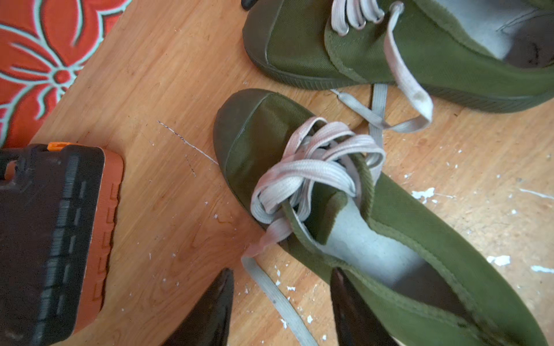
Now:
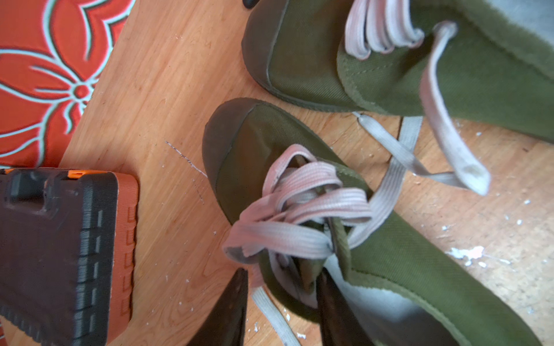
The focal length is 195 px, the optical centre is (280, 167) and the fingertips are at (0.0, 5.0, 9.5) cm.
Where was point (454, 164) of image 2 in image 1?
[408, 93]
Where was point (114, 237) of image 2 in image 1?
[95, 212]
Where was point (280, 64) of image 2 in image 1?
[277, 46]
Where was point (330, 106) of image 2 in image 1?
[317, 78]
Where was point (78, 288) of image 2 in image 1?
[49, 262]
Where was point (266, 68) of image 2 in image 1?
[264, 49]
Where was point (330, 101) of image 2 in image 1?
[318, 71]
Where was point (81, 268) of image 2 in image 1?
[56, 240]
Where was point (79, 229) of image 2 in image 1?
[58, 198]
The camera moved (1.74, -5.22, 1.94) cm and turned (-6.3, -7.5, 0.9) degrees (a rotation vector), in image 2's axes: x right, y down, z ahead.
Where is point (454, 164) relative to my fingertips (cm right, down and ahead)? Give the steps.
Match in image 1: (408, 93)
Lens distortion: small
Without the rotation = (408, 93) rotated by (6.3, 7.5, -0.9) degrees = (455, 55)
Parallax in y = 55 - 164 = -109 px
Pixels from centre = 55 - 167 = -112 px
Depth = (focal length × move down - pixels from centre × move ahead) / parallax = (195 × (-5.22) - (-112) × 1.94) / (-109) = (-1017.9 - (-217.28)) / (-109) = -800.62 / (-109) = 7.3 cm
Right of the camera = (x - centre x) × depth / focal length = (454 - 280) × 7.3 / 195 = 6.5 cm
Down from the camera = (y - centre y) × depth / focal length = (164 - 167) × 7.3 / 195 = -0.1 cm
From the fingertips = (right, down, depth) - fingertips = (6.5, -0.1, 7.3) - (0.0, 5.0, 9.5) = (6.5, -5.1, -2.2) cm
Between the fingers? no
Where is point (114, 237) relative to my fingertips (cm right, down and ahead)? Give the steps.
Match in image 1: (95, 212)
Lens distortion: small
Without the rotation = (95, 212) rotated by (6.3, 7.5, -0.9) degrees = (142, 189)
Parallax in y = 189 - 237 = -48 px
Pixels from centre = 189 - 167 = 22 px
Depth = (focal length × move down - pixels from centre × move ahead) / parallax = (195 × (-5.22) - 22 × 1.94) / (-48) = (-1017.9 - 42.68) / (-48) = -1060.58 / (-48) = 22.1 cm
Right of the camera ≈ -18.9 cm
Down from the camera ≈ 7.5 cm
From the fingertips = (right, down, depth) - fingertips = (-18.9, 7.5, 22.1) - (0.0, 5.0, 9.5) = (-18.9, 2.5, 12.6) cm
Between the fingers? no
